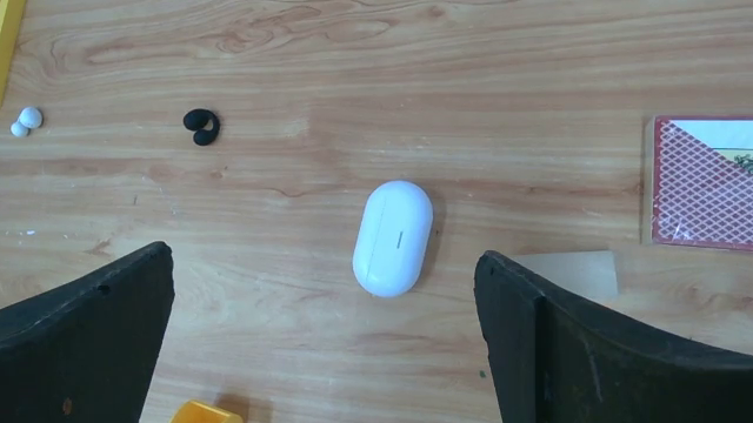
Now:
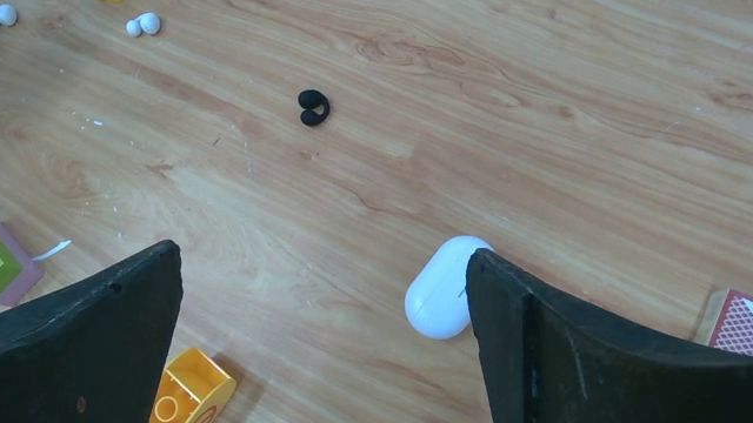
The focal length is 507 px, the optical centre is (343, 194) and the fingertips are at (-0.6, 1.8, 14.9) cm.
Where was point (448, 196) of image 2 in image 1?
[358, 150]
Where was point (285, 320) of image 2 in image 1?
[262, 337]
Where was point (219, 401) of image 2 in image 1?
out of view
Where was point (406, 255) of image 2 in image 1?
[343, 226]
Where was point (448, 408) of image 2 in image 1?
[440, 353]
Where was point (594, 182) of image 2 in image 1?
[491, 69]
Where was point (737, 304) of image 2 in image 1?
[667, 130]
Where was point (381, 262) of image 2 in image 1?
[324, 243]
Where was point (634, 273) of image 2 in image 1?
[562, 141]
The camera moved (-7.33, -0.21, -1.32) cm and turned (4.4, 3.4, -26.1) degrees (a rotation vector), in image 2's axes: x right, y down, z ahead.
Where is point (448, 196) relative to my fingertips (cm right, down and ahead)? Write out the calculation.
In image 1: (358, 150)
Lens distortion: small
Without the rotation = (358, 150) rotated by (-4.4, -3.4, 26.1) degrees = (338, 192)
Disparity in x = 338 - 448 = -110 px
Pixels from centre = 338 - 343 = -5 px
Depth = (focal length * move right - pixels from centre * move ahead) / disparity = (507 * (-7.33) - (-5) * (-1.32)) / (-110) = (-3716.31 - 6.6) / (-110) = -3722.91 / (-110) = 33.8 cm
Right of the camera = (x - centre x) * depth / focal length = (448 - 343) * 33.8 / 507 = 7.0 cm
Down from the camera = (y - centre y) * depth / focal length = (196 - 194) * 33.8 / 507 = 0.1 cm
From the fingertips = (right, down, depth) - fingertips = (7.0, 0.1, 33.8) - (-0.6, 1.8, 14.9) = (7.6, -1.7, 18.9) cm
Between the fingers? no
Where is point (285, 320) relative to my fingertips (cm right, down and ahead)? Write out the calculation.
In image 1: (262, 337)
Lens distortion: small
Without the rotation = (262, 337) rotated by (-4.4, -3.4, 26.1) degrees = (164, 322)
Disparity in x = 164 - 285 = -121 px
Pixels from centre = 164 - 343 = -179 px
Depth = (focal length * move right - pixels from centre * move ahead) / disparity = (507 * (-7.33) - (-179) * (-1.32)) / (-121) = (-3716.31 - 236.28) / (-121) = -3952.59 / (-121) = 32.7 cm
Right of the camera = (x - centre x) * depth / focal length = (285 - 343) * 32.7 / 507 = -3.7 cm
Down from the camera = (y - centre y) * depth / focal length = (320 - 194) * 32.7 / 507 = 8.1 cm
From the fingertips = (right, down, depth) - fingertips = (-3.7, 8.1, 32.7) - (-0.6, 1.8, 14.9) = (-3.1, 6.3, 17.8) cm
Between the fingers? no
